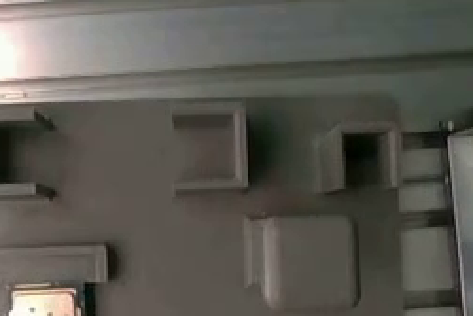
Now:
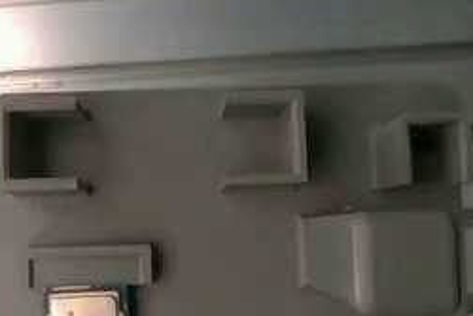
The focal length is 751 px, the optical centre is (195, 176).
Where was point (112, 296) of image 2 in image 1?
[70, 293]
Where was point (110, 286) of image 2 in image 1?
[69, 284]
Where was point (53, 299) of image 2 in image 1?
[16, 296]
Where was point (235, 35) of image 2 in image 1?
[188, 49]
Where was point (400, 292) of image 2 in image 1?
[304, 288]
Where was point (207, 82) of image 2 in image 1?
[162, 93]
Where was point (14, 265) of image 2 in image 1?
out of view
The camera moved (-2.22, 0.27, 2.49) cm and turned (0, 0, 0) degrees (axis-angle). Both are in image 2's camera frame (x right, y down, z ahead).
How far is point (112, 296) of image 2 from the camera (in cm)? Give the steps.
Same point in image 1: (70, 293)
Lens distortion: small
Without the rotation = (70, 293) rotated by (0, 0, 0) degrees = (70, 293)
Shift in x = 70 − 112 = -42 px
Pixels from centre = 70 − 195 = -125 px
Depth = (focal length × move right − pixels from centre × move ahead) ÷ shift = (751 × (-2.22) − (-125) × 2.49) ÷ (-42) = (-1667.22 − (-311.25)) ÷ (-42) = -1355.97 ÷ (-42) = 32.3 cm
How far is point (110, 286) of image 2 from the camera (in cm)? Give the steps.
Same point in image 1: (69, 284)
Lens distortion: small
Without the rotation = (69, 284) rotated by (0, 0, 0) degrees = (69, 284)
Shift in x = 69 − 110 = -41 px
Pixels from centre = 69 − 195 = -126 px
Depth = (focal length × move right − pixels from centre × move ahead) ÷ shift = (751 × (-2.22) − (-126) × 2.49) ÷ (-41) = (-1667.22 − (-313.74)) ÷ (-41) = -1353.48 ÷ (-41) = 33.0 cm
